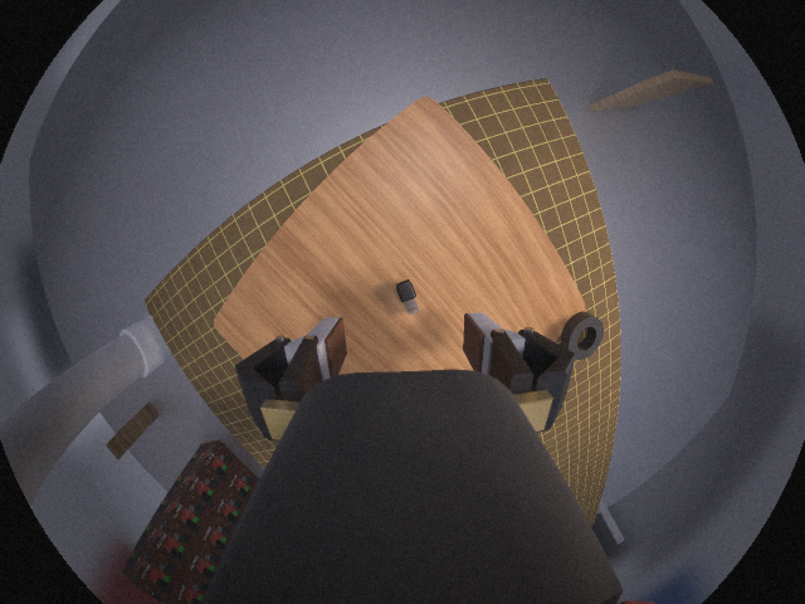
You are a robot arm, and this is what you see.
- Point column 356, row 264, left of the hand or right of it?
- Left.
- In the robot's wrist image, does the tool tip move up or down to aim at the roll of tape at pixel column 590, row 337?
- Down.
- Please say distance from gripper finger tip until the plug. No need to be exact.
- 106 mm.
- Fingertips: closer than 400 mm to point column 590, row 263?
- Yes.
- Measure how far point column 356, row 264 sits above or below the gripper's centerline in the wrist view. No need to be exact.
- 28 mm up.
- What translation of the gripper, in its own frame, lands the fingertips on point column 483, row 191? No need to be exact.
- 79 mm to the right / 102 mm up / 113 mm forward.
